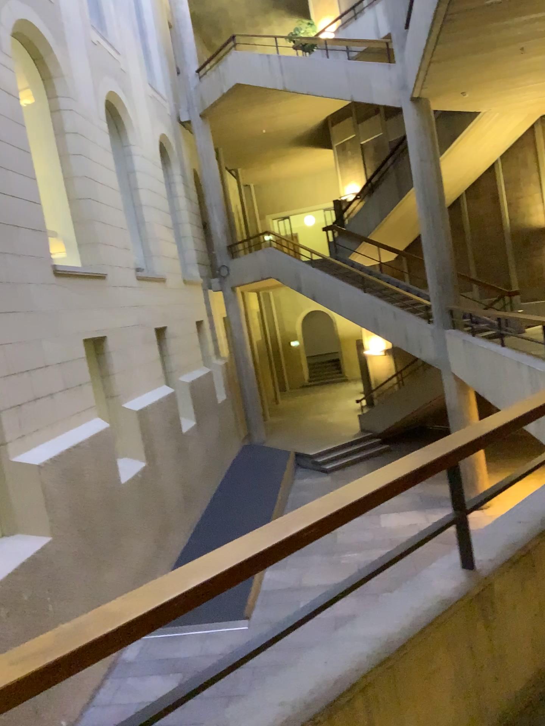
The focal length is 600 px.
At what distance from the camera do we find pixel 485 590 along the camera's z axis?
1993mm

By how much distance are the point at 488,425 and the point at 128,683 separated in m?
1.42

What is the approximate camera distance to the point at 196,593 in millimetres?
1301

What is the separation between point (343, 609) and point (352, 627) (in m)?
0.06

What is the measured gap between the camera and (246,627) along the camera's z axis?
1.47m

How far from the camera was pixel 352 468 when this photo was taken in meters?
1.90

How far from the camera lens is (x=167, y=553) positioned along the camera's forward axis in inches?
56.1

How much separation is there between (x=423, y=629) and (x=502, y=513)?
2.57 feet

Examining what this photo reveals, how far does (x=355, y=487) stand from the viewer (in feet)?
5.56

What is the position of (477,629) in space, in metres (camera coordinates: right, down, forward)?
(0.66, 0.89, 1.95)

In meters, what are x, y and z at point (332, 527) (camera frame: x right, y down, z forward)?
(0.16, 0.46, 1.60)

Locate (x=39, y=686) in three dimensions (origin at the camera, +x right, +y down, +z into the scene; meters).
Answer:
(-0.41, 0.59, 1.08)

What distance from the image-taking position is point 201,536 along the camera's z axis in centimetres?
150

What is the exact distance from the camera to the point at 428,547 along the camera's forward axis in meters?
2.03

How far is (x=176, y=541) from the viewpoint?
147cm

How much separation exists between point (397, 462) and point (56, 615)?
1.05 m
